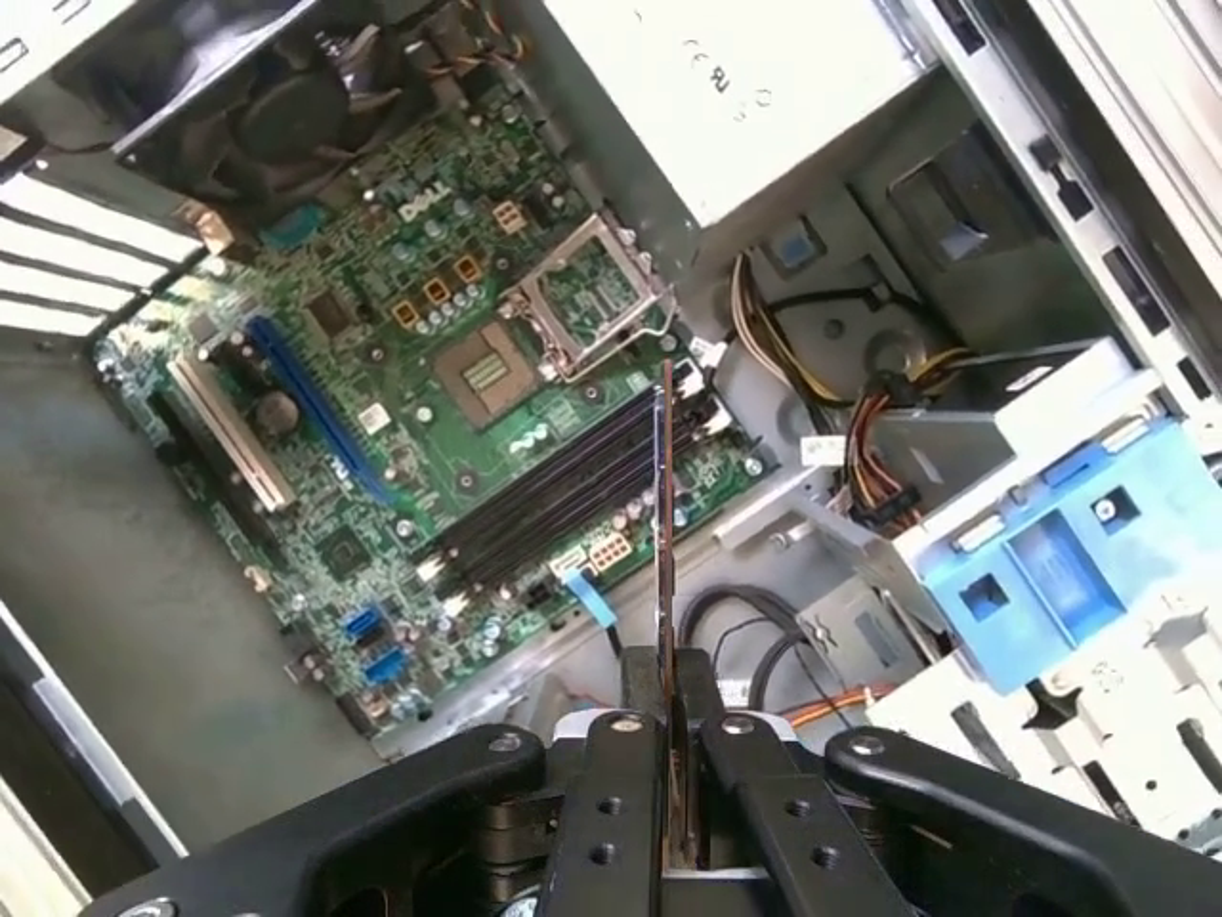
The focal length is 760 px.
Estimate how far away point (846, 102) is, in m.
0.213
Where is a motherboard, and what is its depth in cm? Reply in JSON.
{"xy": [396, 400], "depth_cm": 36.7}
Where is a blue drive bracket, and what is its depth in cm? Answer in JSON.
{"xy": [1100, 533], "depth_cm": 20.8}
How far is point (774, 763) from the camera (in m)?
0.106
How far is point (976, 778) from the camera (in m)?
0.099
